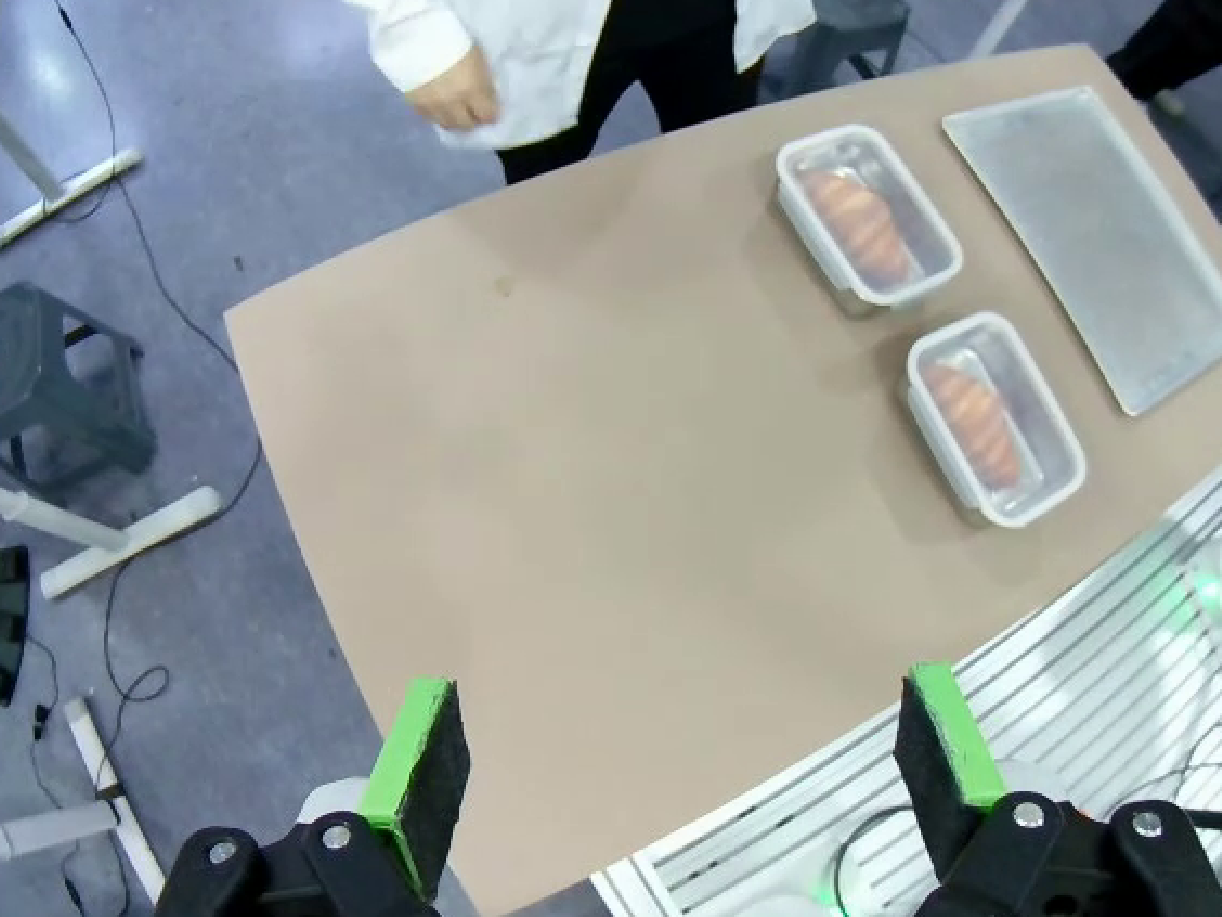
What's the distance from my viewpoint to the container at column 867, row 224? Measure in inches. 30.5in
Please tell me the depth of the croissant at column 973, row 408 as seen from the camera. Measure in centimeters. 70.6cm
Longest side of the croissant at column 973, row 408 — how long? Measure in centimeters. 13.1cm
